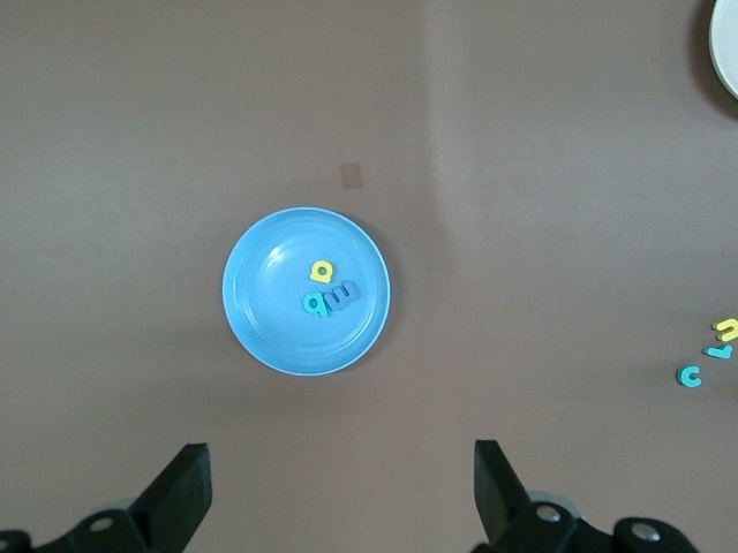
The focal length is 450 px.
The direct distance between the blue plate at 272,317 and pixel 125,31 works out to 38.9cm.
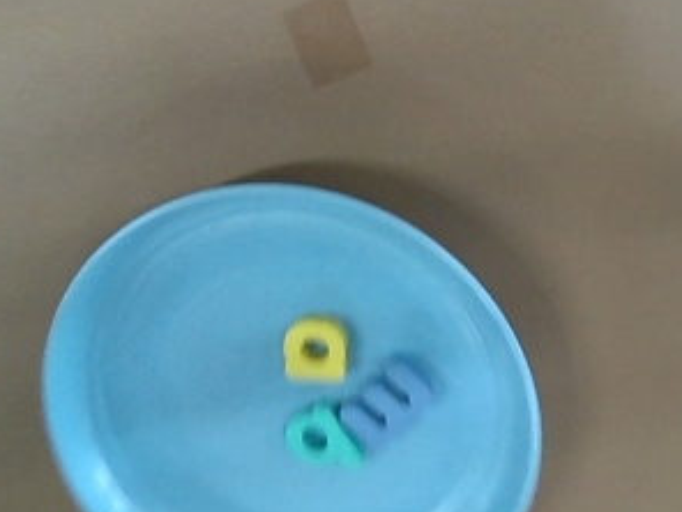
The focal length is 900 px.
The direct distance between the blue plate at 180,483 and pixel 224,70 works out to 17.9cm.
